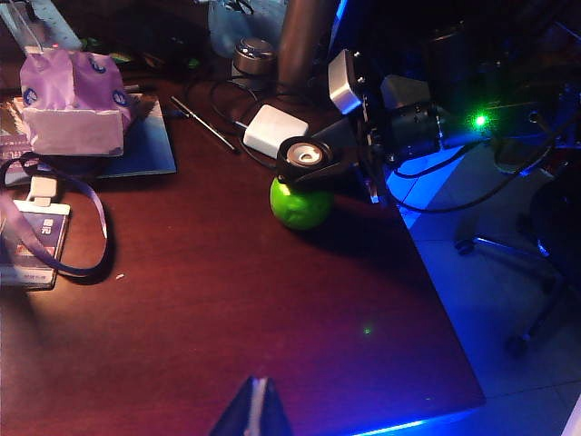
Q1. Please compute the straight-line distance between the surface at (149, 209) and the surface at (388, 295). (Unit: centimeters) A rough figure will do.
A1. ~31 cm.

Q2. Estimate how far the surface at (458, 221) lies from the surface at (457, 114) in the physical scene. (Unit: centimeters) A rough figure will do.
A2. ~151 cm.

Q3. Report the point-to-point distance between the surface at (60, 334) and the surface at (260, 294). (Unit: centimeters) A rough figure will do.
A3. ~20 cm.

Q4. How far off is the surface at (260, 294) from whoever took this picture? (Unit: centimeters) A rough figure will do.
A4. ~47 cm.

Q5. Work out whether the surface at (388, 295) or the surface at (457, 114) is the more distant one.
A5. The surface at (388, 295).

